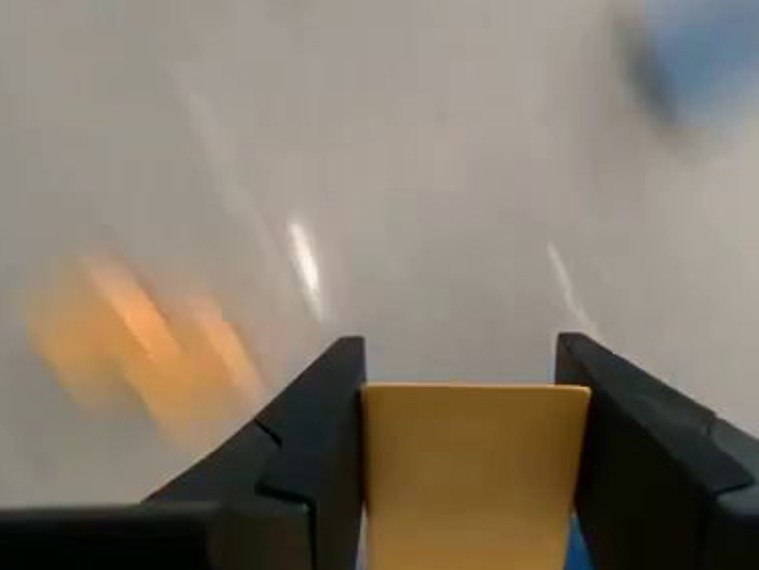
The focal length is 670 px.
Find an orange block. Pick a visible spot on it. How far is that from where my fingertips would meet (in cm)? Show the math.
Where the fingertips would meet: at (478, 371), depth ≈ 10.9 cm
Orange block: at (475, 479), depth ≈ 8.9 cm
Forward = object depth − fingertip depth = 8.9 − 10.9 = -2.0 cm
Right of the fingertips ≈ -0.2 cm
Down from the fingertips ≈ 1.1 cm
Straight-line distance = √(forward² + right² + down²) = √((-2.0)² + (-0.2)² + 1.1²) = 2.3 cm
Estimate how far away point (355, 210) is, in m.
0.249
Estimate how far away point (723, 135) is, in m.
0.246
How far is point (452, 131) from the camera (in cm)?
24.9
